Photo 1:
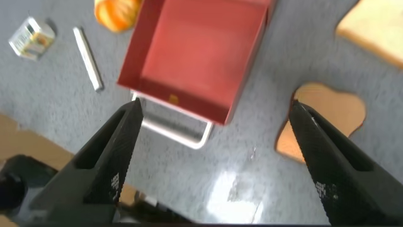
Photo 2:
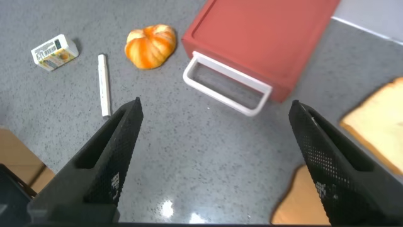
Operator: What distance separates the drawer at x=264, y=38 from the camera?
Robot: 0.32 m
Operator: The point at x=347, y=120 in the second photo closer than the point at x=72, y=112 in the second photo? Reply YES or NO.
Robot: YES
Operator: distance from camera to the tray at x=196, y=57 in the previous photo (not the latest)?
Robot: 0.36 m
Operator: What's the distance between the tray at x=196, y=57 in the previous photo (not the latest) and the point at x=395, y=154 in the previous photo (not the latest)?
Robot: 0.33 m
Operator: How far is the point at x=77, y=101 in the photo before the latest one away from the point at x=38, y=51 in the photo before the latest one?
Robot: 0.15 m
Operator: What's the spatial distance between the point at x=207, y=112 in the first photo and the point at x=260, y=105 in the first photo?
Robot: 0.09 m
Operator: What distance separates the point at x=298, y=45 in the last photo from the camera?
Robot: 0.31 m
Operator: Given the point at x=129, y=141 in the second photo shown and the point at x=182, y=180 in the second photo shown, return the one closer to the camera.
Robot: the point at x=129, y=141 in the second photo shown
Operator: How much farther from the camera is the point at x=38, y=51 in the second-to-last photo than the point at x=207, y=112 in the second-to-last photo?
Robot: 0.10 m
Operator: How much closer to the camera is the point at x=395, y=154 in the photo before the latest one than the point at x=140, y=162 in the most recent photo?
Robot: 0.10 m
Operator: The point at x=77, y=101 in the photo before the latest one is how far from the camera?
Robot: 0.44 m
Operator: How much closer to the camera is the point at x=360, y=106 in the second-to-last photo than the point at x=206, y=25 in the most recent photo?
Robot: 0.07 m
